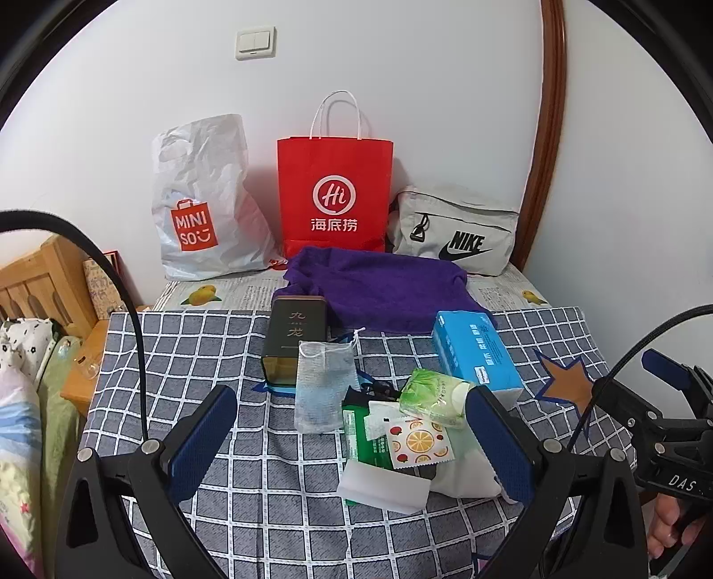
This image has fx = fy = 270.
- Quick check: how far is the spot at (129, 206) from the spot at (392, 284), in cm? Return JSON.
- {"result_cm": 73.2}
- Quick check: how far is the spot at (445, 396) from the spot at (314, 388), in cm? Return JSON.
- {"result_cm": 14.5}
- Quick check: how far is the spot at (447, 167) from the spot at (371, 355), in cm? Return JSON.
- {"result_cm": 54.7}
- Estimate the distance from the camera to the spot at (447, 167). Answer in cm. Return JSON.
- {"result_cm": 62.5}
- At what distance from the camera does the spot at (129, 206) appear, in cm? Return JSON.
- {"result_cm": 52.9}
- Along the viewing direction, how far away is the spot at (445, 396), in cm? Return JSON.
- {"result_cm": 26.2}
